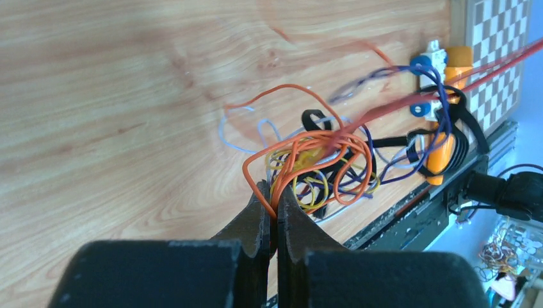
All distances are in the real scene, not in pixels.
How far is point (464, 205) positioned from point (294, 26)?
0.599 m

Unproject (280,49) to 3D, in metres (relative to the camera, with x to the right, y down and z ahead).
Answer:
(0.004, -0.107, 0.276)

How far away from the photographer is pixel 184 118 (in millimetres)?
236

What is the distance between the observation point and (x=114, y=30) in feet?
0.638

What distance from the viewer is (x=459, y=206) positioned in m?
0.615

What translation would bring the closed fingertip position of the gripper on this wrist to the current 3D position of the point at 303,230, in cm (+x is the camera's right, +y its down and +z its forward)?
(1.0, 0.5, -6.5)

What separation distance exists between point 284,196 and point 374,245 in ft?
1.295

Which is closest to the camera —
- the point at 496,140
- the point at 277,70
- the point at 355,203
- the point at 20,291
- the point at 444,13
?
the point at 20,291

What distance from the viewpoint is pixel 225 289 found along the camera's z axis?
0.030 meters

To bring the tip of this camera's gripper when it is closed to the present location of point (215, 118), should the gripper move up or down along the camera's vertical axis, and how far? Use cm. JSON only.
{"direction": "up", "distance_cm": 5.2}

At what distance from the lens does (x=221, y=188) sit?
0.272m

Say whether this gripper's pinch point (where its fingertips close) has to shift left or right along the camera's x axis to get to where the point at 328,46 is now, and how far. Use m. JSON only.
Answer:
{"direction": "right", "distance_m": 0.060}

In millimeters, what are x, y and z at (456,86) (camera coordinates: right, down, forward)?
(289, -112, 438)

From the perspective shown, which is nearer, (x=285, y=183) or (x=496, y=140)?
(x=285, y=183)

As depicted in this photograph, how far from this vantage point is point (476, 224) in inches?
28.64

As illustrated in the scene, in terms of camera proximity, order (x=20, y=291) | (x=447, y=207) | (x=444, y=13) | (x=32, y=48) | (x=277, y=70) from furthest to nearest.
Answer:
(x=447, y=207) → (x=444, y=13) → (x=277, y=70) → (x=20, y=291) → (x=32, y=48)

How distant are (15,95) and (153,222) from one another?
0.428 feet

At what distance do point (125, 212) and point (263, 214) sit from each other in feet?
0.574

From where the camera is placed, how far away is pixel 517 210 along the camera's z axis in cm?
52.0

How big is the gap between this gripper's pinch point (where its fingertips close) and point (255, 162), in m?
0.139

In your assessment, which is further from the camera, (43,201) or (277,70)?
(277,70)

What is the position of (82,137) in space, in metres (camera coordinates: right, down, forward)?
(-0.140, -0.014, 0.197)

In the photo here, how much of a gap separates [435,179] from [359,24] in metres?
0.323

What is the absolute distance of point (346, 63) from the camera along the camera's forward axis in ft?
1.093

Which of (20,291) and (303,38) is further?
(303,38)

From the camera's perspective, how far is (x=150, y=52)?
210 mm

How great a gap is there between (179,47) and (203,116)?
0.059 metres
